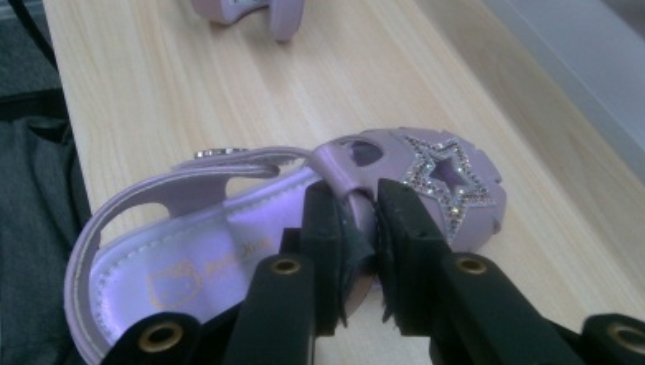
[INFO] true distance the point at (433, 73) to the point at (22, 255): 29 centimeters
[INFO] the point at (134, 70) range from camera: 19 centimeters
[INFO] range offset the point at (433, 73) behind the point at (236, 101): 3 centimeters
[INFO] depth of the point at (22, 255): 23 centimeters
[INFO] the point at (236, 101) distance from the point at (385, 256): 14 centimeters
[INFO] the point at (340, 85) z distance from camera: 21 centimeters
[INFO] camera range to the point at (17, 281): 23 centimeters
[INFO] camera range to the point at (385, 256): 9 centimeters
